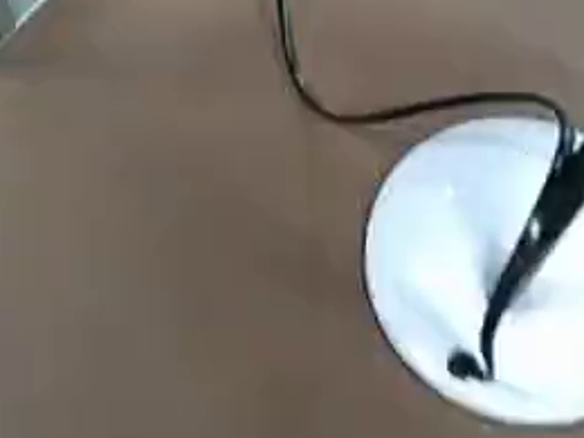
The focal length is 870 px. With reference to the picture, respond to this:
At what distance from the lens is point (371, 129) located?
15.87 inches

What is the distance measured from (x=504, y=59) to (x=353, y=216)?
118mm

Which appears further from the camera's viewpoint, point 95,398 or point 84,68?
point 84,68

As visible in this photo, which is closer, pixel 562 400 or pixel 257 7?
pixel 562 400

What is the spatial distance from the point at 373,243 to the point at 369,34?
0.380ft

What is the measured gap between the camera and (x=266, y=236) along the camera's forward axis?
0.377 meters

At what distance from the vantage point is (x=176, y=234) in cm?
37.6

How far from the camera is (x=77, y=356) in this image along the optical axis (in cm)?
35.0

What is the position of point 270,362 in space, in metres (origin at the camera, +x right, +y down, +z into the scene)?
(-0.008, 0.058, 0.352)

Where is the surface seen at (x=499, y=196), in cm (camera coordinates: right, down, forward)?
(9.3, -1.0, 38.2)

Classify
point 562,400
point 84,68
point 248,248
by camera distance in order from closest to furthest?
point 562,400 < point 248,248 < point 84,68

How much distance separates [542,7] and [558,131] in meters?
0.076

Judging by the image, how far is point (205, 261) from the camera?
0.370 meters

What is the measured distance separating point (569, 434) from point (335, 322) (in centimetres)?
10.5

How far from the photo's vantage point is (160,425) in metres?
0.339

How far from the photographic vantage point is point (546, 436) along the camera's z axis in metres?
0.341

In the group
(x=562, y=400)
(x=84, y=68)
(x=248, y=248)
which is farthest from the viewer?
(x=84, y=68)

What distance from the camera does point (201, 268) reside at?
369 millimetres

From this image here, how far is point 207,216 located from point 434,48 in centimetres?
14.2

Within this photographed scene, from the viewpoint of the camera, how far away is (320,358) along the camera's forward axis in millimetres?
353

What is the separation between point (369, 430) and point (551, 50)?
21.4cm

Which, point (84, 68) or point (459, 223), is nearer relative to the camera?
point (459, 223)

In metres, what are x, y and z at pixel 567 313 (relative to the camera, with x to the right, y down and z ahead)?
(0.116, 0.040, 0.359)
